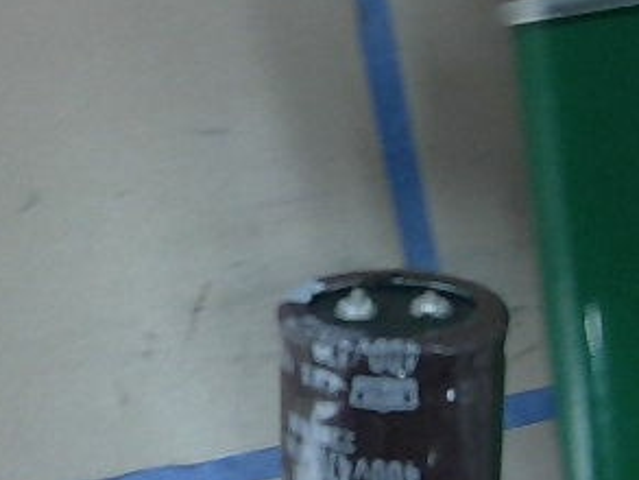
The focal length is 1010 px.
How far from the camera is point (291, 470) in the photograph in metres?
0.138

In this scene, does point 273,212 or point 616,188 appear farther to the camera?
point 273,212

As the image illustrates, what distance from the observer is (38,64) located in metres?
0.302

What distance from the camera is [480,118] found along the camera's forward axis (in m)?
0.293

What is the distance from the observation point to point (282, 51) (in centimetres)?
29.6

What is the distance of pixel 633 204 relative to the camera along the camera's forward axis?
0.224 meters

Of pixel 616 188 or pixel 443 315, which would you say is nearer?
pixel 443 315

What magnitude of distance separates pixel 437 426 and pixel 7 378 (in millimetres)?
223

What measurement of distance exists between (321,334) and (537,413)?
0.627 ft

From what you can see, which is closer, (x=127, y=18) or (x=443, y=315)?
(x=443, y=315)

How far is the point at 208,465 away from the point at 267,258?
6.9 centimetres

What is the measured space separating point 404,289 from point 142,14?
18.1 cm

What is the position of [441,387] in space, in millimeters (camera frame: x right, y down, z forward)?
(15, 18, 127)

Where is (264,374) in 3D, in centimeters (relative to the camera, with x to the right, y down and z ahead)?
(-1.7, 4.1, 31.1)

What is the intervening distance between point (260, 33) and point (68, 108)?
6.3 centimetres

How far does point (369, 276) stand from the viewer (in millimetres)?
148

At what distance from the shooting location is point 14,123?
1.003 ft

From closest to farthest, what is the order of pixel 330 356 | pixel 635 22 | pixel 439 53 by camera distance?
1. pixel 330 356
2. pixel 635 22
3. pixel 439 53

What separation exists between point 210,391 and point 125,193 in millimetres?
67

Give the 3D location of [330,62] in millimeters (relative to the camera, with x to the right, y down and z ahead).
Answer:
(3, -52, 295)

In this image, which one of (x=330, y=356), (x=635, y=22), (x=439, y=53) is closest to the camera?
(x=330, y=356)

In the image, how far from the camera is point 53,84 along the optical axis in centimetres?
30.3

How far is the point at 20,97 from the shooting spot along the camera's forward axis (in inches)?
11.98
